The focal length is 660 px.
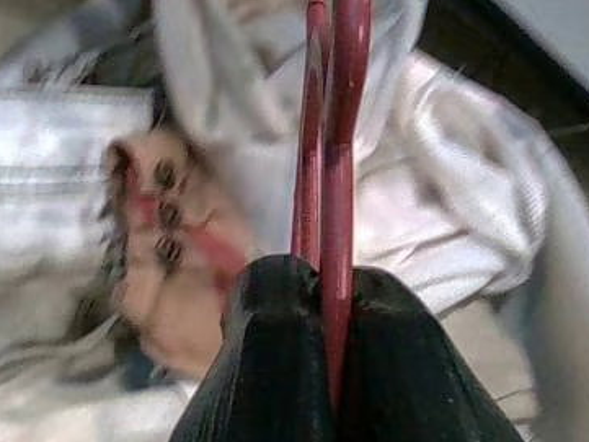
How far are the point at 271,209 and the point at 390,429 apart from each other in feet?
0.644

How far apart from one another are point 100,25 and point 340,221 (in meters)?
0.240

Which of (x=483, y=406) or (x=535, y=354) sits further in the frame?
(x=535, y=354)

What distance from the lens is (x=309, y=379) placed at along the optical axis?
0.067 m

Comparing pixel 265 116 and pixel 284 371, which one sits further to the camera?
pixel 265 116

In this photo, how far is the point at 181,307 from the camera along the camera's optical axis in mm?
229

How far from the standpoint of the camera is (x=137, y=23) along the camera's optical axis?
291 millimetres

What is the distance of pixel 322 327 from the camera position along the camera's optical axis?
7.9 cm

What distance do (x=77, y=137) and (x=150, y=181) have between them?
2.8 cm

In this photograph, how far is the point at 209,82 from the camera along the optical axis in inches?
10.23

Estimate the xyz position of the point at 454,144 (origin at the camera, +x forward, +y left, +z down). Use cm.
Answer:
(40.6, -9.8, -4.6)

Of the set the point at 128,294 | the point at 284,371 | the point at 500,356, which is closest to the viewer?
the point at 284,371

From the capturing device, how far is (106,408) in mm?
222

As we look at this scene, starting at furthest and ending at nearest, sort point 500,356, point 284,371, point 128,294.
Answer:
point 500,356, point 128,294, point 284,371

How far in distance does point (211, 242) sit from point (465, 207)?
175 mm

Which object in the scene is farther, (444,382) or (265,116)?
(265,116)

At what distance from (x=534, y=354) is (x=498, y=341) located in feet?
0.063

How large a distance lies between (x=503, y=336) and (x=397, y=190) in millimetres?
93

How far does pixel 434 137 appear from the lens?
0.366m

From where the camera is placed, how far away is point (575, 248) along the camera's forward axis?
0.354m

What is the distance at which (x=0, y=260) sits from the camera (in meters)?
0.196

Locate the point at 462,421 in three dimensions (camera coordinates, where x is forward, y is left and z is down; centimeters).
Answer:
(6.3, -1.6, 1.9)

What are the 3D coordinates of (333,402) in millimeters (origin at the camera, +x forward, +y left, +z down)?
(77, -5, 21)
